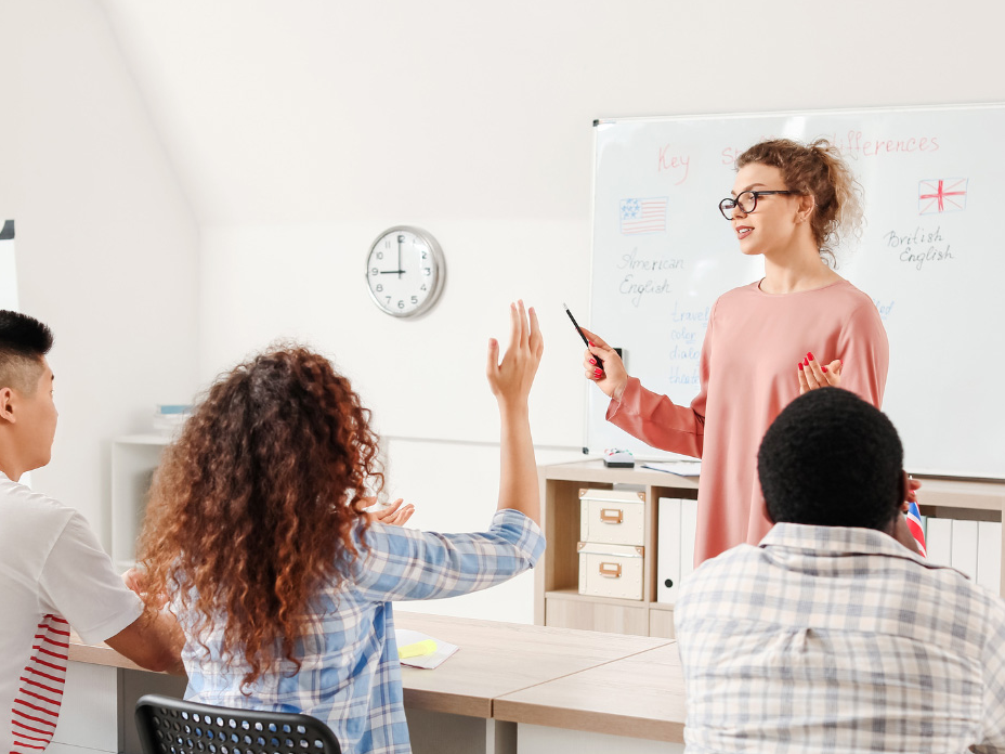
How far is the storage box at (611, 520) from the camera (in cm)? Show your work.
Endpoints: (580, 517), (644, 517)
True size ≈ 20.0 cm
Apparent size = 644 − 580 = 64 px
Focal length ≈ 1200 px
Distance = focal length × true size / apparent size = 1200 × 20.0 / 64 = 375.0 cm
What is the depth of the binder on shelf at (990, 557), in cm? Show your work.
Endpoints: (989, 521), (988, 589)
True size ≈ 18.2 cm
Apparent size = √((989 − 988)² + (589 − 521)²) = 68 px
Distance = focal length × true size / apparent size = 1200 × 18.2 / 68 = 321.2 cm
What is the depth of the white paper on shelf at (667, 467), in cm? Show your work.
Endpoints: (641, 466), (701, 469)
True size ≈ 18.4 cm
Apparent size = √((701 − 641)² + (469 − 466)²) = 60 px
Distance = focal length × true size / apparent size = 1200 × 18.4 / 60 = 368.0 cm
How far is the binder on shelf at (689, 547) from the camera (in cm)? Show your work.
Endpoints: (688, 499), (686, 577)
True size ≈ 23.7 cm
Apparent size = √((688 − 686)² + (577 − 499)²) = 78 px
Distance = focal length × true size / apparent size = 1200 × 23.7 / 78 = 364.6 cm
